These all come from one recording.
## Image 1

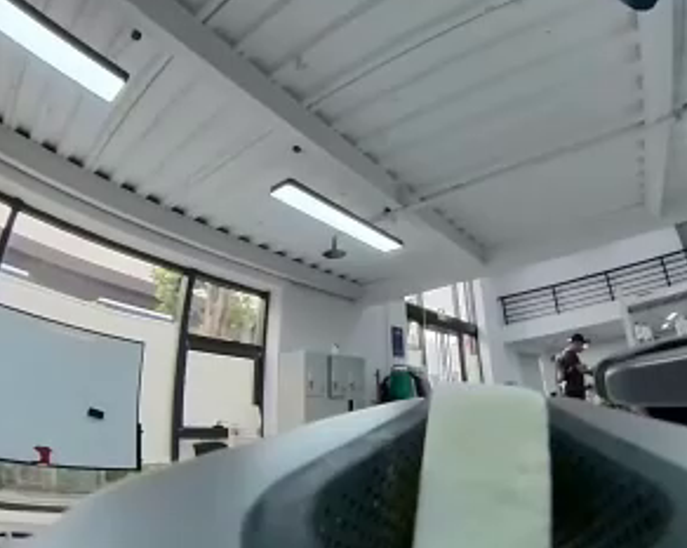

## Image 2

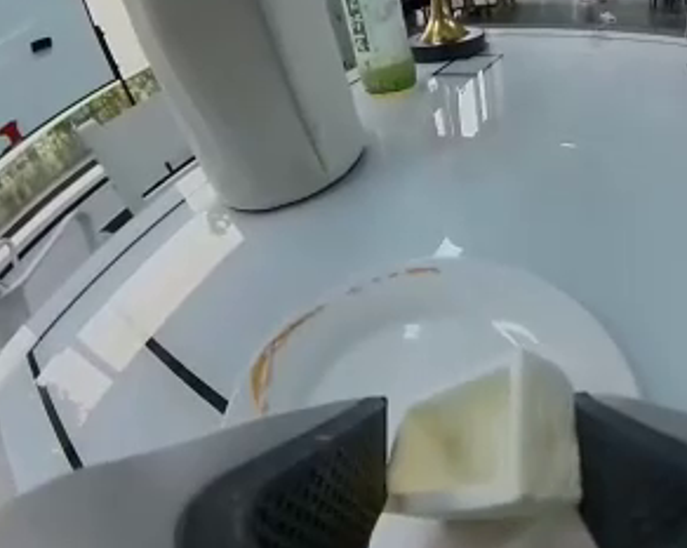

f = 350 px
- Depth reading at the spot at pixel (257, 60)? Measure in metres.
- 0.2 metres.
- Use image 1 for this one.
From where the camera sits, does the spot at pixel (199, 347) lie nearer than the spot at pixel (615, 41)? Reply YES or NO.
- NO.
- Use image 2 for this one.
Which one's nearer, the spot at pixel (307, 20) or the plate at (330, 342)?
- The plate at (330, 342).
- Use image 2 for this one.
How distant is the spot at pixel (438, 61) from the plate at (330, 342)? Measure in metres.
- 0.5 metres.
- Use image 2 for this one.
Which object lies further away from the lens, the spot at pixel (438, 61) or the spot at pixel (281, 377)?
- The spot at pixel (438, 61).
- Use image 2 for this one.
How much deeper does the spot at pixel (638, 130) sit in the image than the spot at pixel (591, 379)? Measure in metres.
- 0.1 metres.
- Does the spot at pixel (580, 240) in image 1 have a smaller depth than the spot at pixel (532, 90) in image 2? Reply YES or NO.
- NO.
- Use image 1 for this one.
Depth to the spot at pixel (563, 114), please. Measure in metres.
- 1.8 metres.
